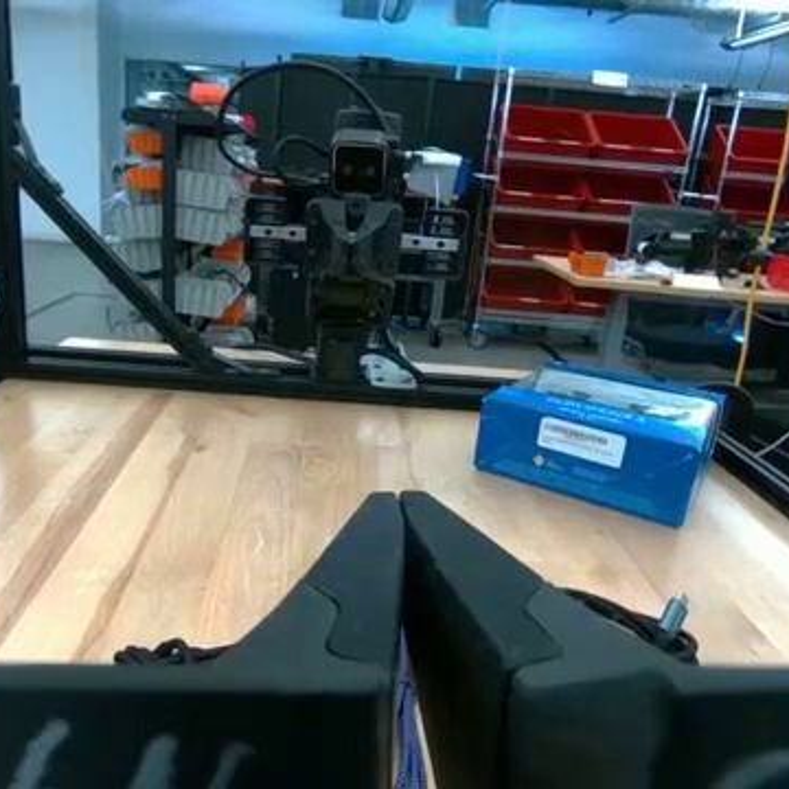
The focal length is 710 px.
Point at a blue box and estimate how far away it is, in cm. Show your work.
Position in the image: (597, 435)
Endpoints: (487, 398), (706, 463)
Size in the image = √((706 - 487)² + (463 - 398)²) = 228 px
Physical size ≈ 16.5 cm
Distance = focal length · physical size / size in the image = 710 · 16.5 / 228 = 51.4 cm
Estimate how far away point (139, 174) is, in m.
2.452
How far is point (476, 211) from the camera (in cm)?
384.4
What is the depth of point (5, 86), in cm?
65.6
